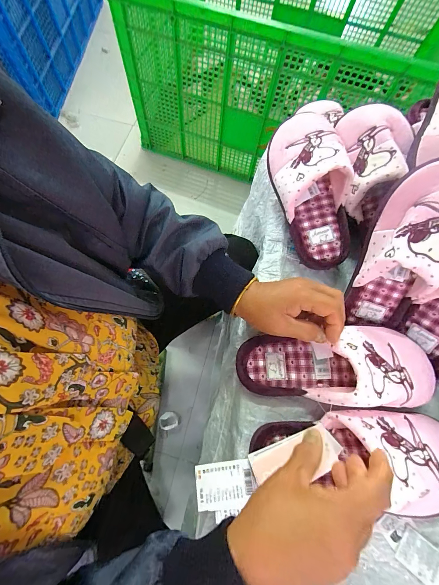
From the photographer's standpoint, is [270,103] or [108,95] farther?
[108,95]

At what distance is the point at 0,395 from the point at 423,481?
389mm

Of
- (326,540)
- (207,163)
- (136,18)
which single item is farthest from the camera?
(207,163)

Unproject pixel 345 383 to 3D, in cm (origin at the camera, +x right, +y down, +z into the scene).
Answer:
(16.1, 11.6, 35.6)

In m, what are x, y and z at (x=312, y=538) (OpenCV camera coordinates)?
(0.069, 0.183, 0.209)

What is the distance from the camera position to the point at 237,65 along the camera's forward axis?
1237mm

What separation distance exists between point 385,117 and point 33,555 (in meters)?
0.576

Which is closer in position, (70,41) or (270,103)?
(270,103)

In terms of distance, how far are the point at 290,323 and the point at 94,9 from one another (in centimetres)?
173.8

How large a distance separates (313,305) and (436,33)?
134.5cm

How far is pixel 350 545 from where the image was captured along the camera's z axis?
207mm

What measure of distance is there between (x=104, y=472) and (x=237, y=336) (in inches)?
10.81

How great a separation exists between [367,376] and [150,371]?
26.1 centimetres

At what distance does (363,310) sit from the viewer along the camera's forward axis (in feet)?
1.264

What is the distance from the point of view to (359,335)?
13.55 inches

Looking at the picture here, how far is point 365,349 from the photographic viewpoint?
0.329 meters

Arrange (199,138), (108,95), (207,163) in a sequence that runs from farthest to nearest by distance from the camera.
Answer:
(108,95)
(207,163)
(199,138)

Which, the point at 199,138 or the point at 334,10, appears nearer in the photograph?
the point at 199,138

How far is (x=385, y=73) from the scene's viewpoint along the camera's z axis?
646mm

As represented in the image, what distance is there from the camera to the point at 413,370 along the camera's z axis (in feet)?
1.107

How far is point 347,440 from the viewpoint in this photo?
1.110ft

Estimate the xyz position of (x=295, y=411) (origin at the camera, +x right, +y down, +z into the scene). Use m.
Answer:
(0.099, 0.156, 0.361)

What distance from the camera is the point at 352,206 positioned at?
1.299 feet
